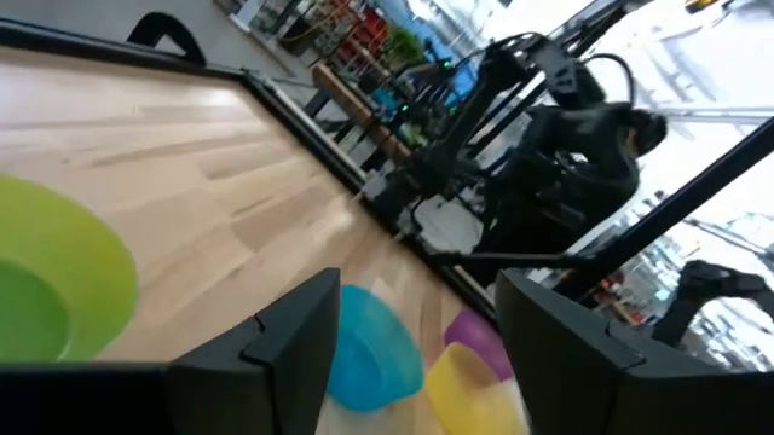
the lime green bowl at (55, 290) alignment move from the gripper axis (millimetres; count right and up as positive):
(-204, -59)
axial distance tip to the lime green bowl at (55, 290) (millimetres):
100
